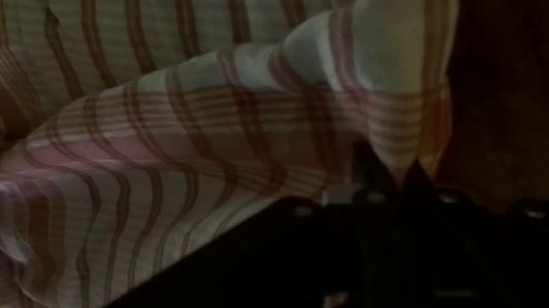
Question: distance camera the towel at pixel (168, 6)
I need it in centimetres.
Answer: 22.2 cm

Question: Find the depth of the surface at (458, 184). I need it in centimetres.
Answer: 20.0 cm

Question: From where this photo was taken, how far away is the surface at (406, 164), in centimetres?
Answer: 15.4 cm

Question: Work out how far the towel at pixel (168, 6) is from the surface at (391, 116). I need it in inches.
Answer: 4.6 in

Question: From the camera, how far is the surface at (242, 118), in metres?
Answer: 0.212 m

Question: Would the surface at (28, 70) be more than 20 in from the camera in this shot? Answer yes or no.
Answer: no

